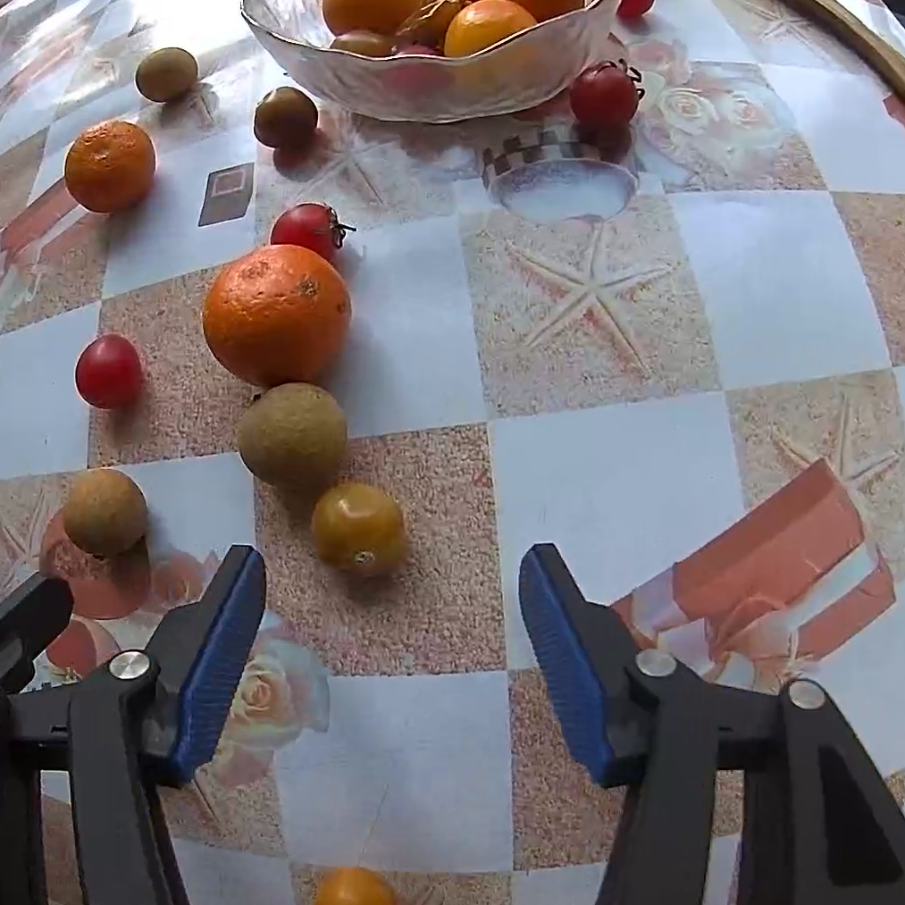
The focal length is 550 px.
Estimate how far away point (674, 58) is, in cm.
15.2
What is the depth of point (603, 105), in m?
0.139
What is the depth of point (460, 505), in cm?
13.7
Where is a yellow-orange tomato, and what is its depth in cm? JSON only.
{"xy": [485, 20], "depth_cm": 13.1}
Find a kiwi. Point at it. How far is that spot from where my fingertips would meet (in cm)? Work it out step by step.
Where the fingertips would meet: at (394, 570), depth ≈ 12.9 cm
Kiwi: at (292, 439), depth ≈ 12.6 cm
Forward = object depth − fingertip depth = 12.6 − 12.9 = -0.3 cm
Right of the fingertips ≈ -2.4 cm
Down from the fingertips ≈ -3.2 cm
Total distance = √(forward² + right² + down²) = √((-0.3)² + (-2.4)² + (-3.2)²) = 4.0 cm
